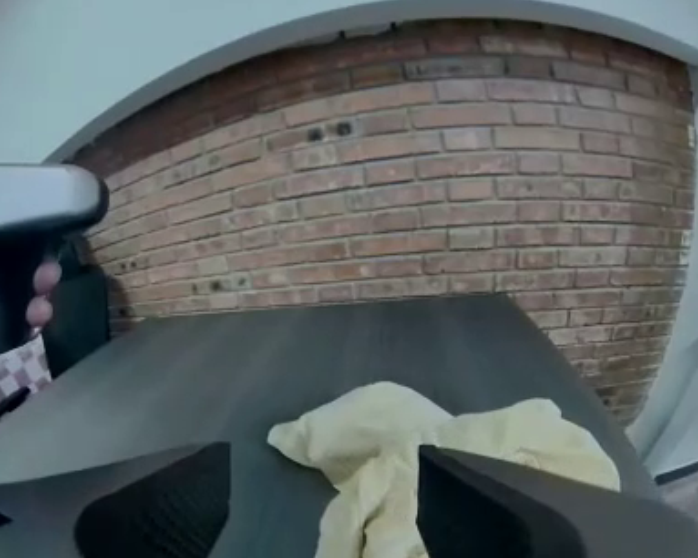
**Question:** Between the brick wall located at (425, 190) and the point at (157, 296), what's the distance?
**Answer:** They're about 89.0 centimeters apart.

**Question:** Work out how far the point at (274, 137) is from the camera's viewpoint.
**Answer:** Roughly 63.4 centimeters from the viewpoint.

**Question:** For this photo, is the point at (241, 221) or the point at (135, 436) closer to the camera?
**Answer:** Going with the point at (135, 436).

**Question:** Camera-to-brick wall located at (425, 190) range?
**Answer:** Around 63.2 centimeters.

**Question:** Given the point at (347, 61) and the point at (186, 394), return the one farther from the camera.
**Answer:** The point at (347, 61) is the farther one.

